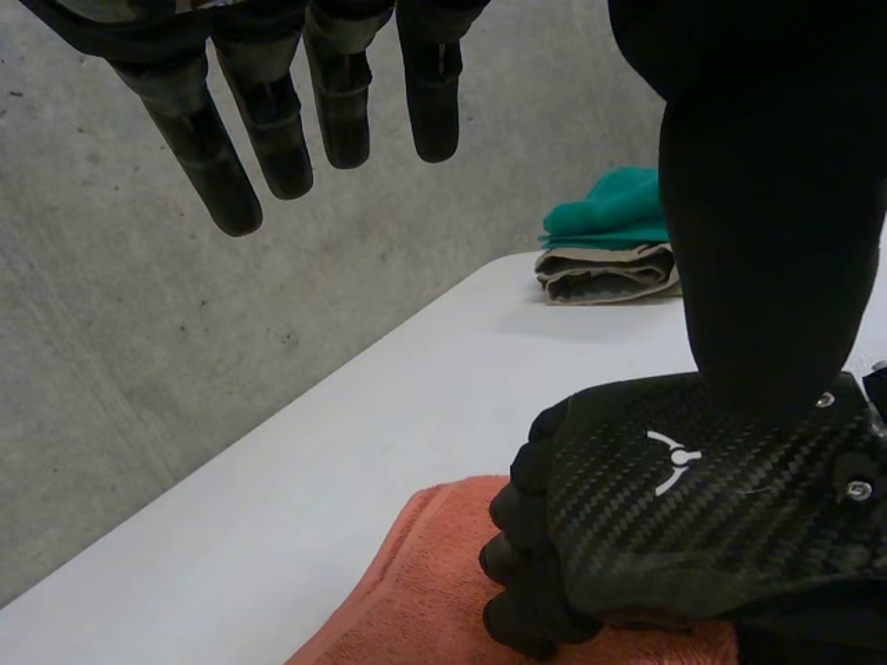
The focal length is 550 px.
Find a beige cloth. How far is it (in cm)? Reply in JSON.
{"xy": [577, 276], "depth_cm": 64.9}
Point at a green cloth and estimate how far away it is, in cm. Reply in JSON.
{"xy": [620, 215], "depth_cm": 58.5}
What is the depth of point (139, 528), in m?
0.557
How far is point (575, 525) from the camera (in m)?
0.164
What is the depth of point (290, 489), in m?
0.507
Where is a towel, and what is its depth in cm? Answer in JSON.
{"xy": [604, 241], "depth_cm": 61.2}
